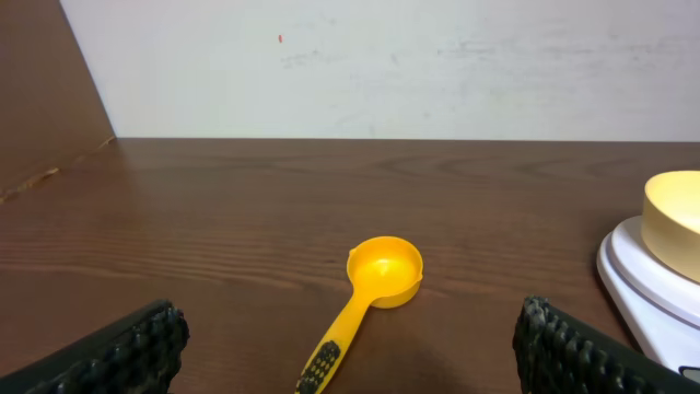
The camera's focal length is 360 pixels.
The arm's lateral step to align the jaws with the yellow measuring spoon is 3.1 cm to the right.
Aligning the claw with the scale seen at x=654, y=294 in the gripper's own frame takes 22.3 cm to the right and 10.6 cm down.
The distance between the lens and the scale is 25.8 cm.
